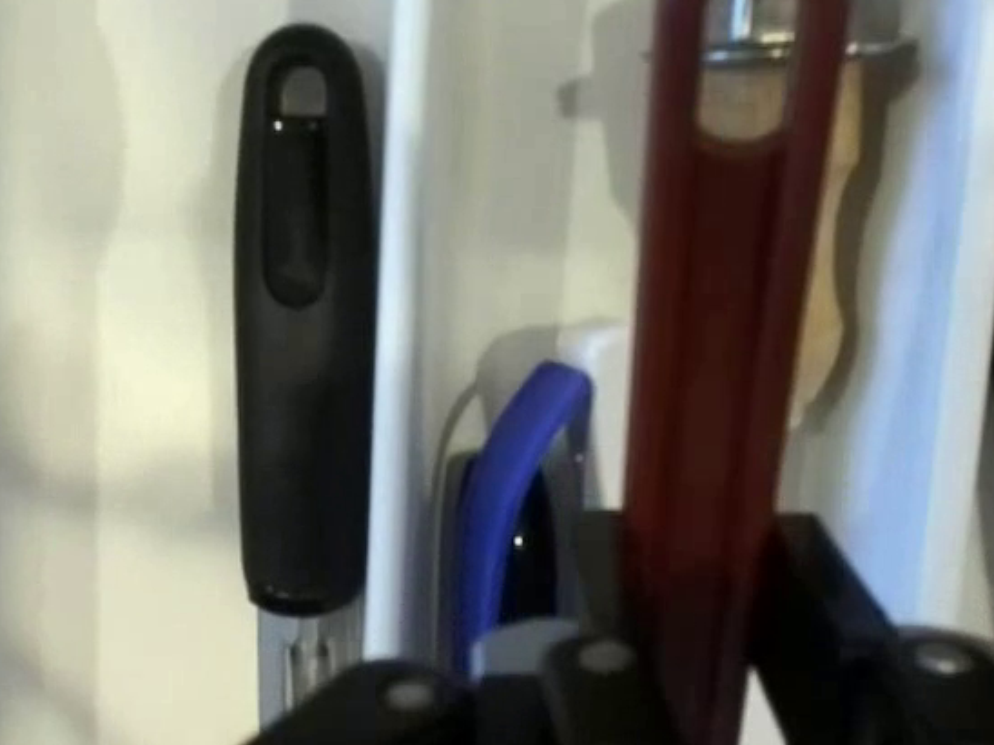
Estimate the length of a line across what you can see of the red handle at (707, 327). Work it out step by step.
True span ≈ 1.8 cm
Endpoints: (636, 322), (800, 335)
Span in pixels = √((800 - 636)² + (335 - 322)²) = 165 px
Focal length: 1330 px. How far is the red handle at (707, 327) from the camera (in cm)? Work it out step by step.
Distance = focal length · true span / span in pixels = 1330 · 1.8 / 165 = 14.5 cm
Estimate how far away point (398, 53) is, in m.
0.220
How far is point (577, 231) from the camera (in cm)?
26.3
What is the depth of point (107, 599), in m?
0.283
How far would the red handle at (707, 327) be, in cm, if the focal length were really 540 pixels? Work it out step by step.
Distance = focal length · true span / span in pixels = 540 · 1.8 / 165 = 5.9 cm
